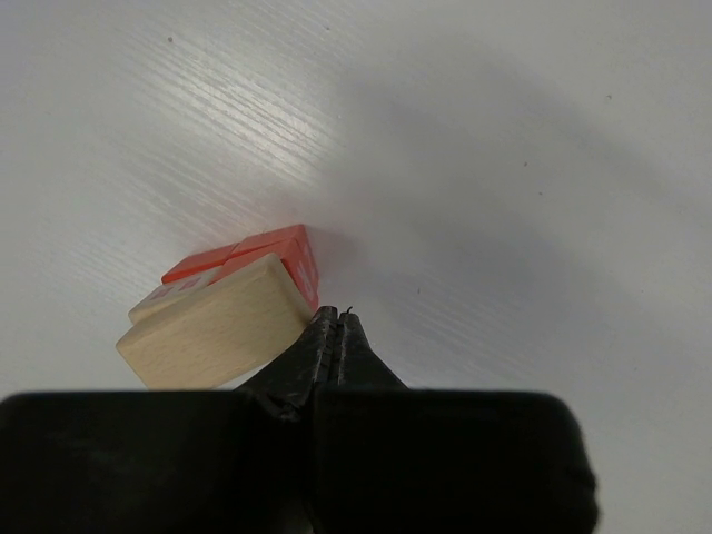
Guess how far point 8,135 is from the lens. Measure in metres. 0.190 m
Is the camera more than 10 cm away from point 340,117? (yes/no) Yes
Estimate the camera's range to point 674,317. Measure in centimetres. 22.5 cm
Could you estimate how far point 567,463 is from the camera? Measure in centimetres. 3.1 cm
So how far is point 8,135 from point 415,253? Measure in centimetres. 19.0 cm
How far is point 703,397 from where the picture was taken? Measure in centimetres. 24.0 cm
